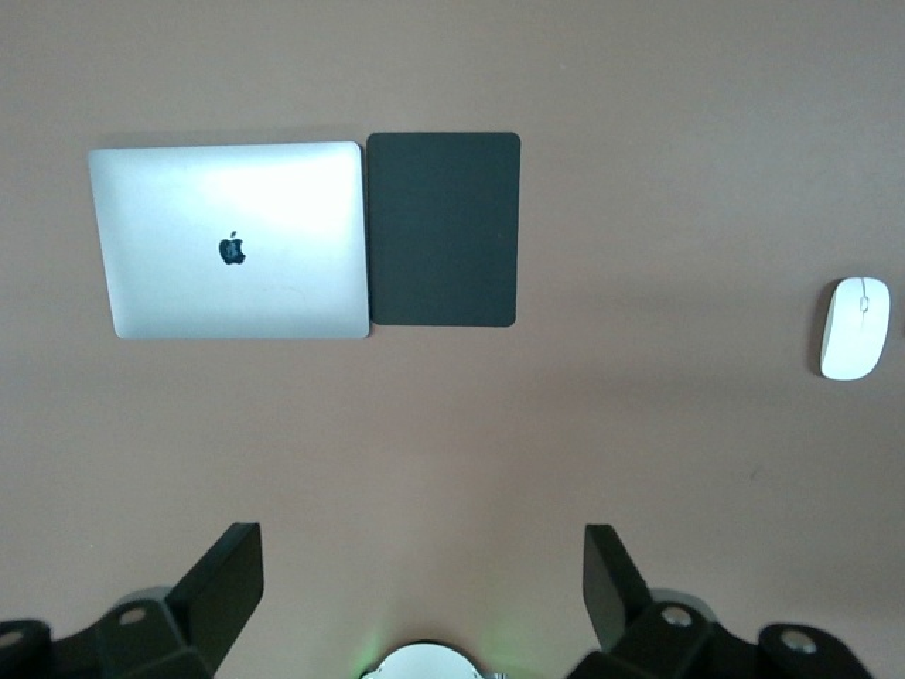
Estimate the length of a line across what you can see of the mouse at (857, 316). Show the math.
True size ≈ 11.2 cm
Endpoints: (846, 379), (865, 278)
Size in the image = sqrt((865 - 846)^2 + (379 - 278)^2) = 103 px
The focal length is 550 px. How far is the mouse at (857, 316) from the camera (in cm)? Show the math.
Distance from the camera = focal length * true size / size in the image = 550 * 11.2 / 103 = 59.8 cm
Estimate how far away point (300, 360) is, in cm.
64.0
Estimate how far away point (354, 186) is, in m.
0.581
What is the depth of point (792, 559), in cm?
66.7
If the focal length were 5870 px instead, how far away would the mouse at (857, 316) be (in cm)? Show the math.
Distance from the camera = focal length * true size / size in the image = 5870 * 11.2 / 103 = 638.3 cm
